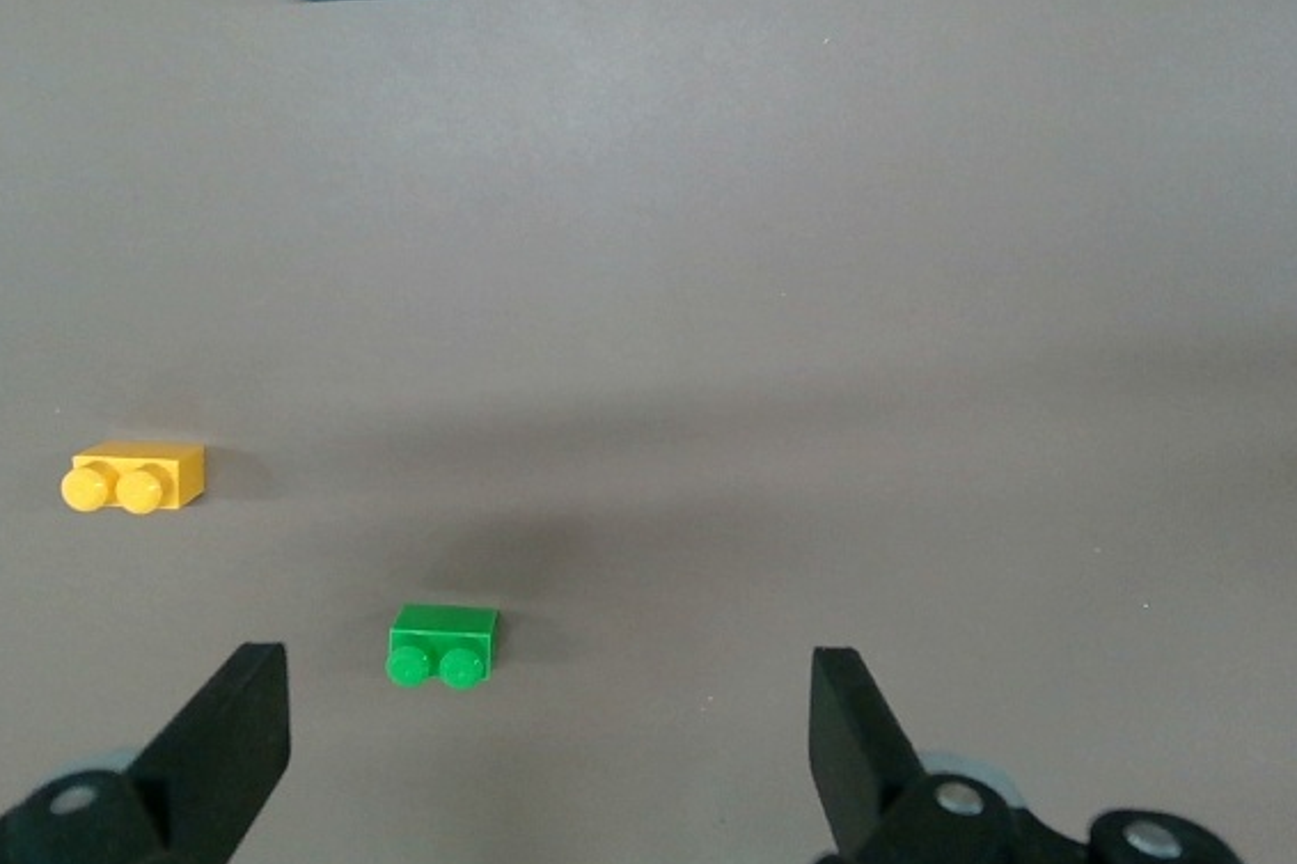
> A tight bounding box around the yellow block at pixel [140, 480] must grow to also include the green brick at pixel [447, 642]. Which side edge has to be pushed outward, the left or right one?
Right
> Which direction of camera yaw, left or right, would take the yellow block at pixel [140, 480] farther from the middle of the image?
Right
